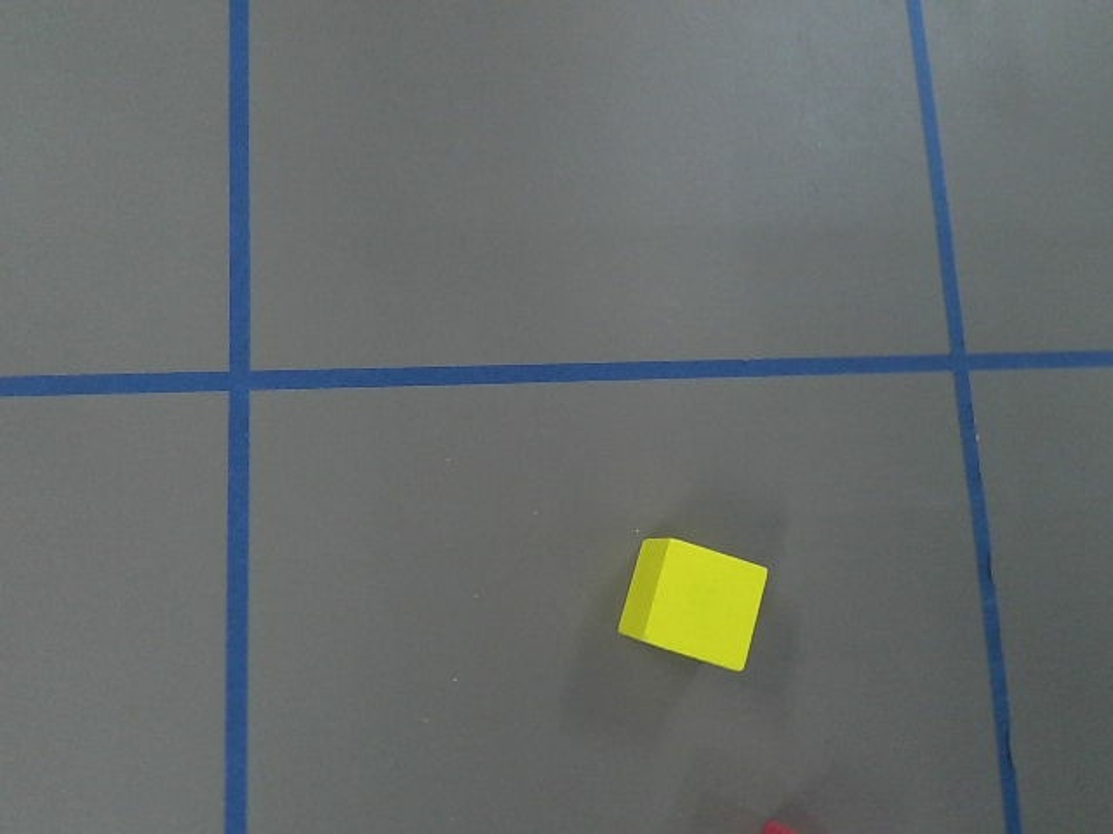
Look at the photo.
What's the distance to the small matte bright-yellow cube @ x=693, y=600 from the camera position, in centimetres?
38.0

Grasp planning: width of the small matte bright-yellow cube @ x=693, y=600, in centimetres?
6.3

